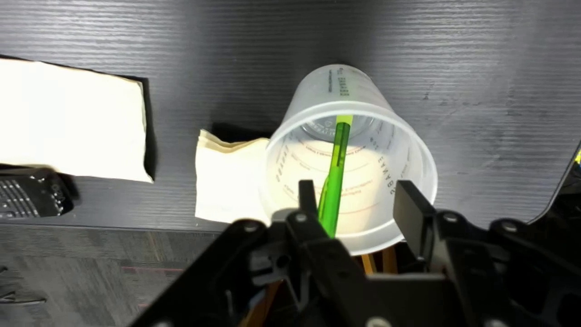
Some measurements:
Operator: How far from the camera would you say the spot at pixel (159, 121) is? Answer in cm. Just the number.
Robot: 29.1
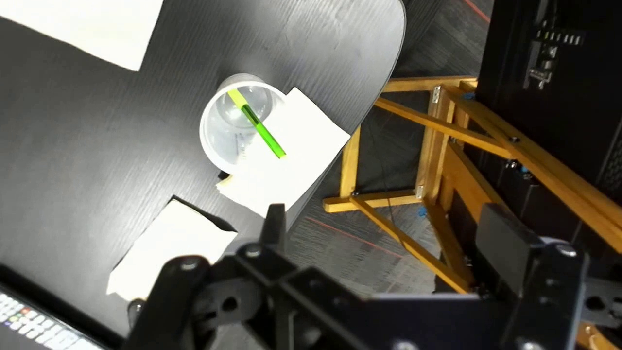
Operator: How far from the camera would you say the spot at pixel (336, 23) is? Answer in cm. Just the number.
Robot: 41.4
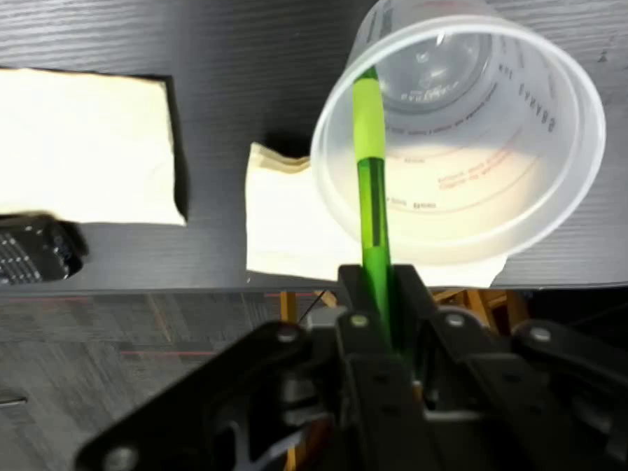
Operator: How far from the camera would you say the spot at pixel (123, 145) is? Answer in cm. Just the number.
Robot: 31.1
